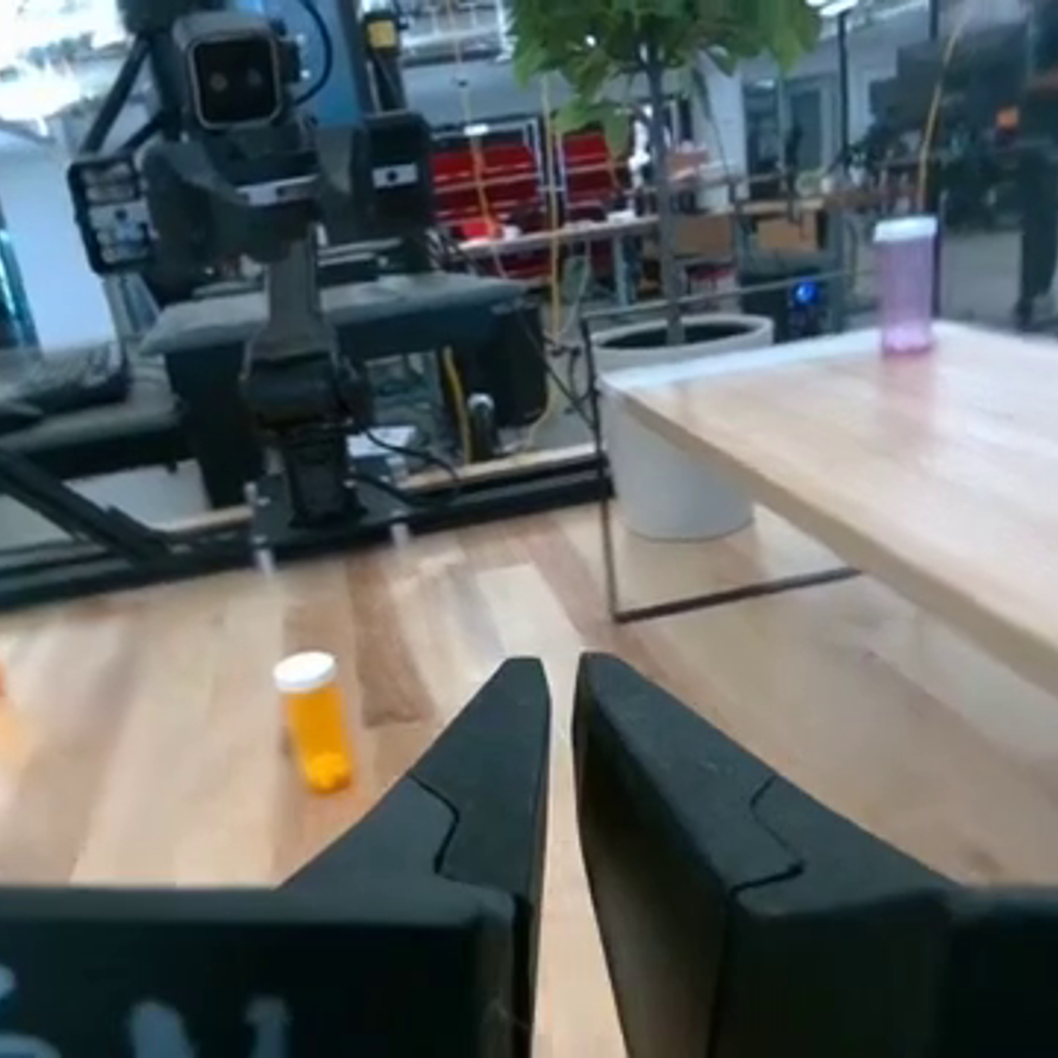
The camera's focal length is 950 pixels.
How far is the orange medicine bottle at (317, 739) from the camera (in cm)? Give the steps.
Real size ≈ 6.7 cm
Edge pixels: (301, 653), (327, 791)
Size in the image = sqrt((327 - 301)^2 + (791 - 653)^2) = 140 px
Distance = focal length * real size / size in the image = 950 * 6.7 / 140 = 45.5 cm
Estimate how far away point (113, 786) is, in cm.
47.4
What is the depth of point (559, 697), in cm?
49.3
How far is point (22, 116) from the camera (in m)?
3.489
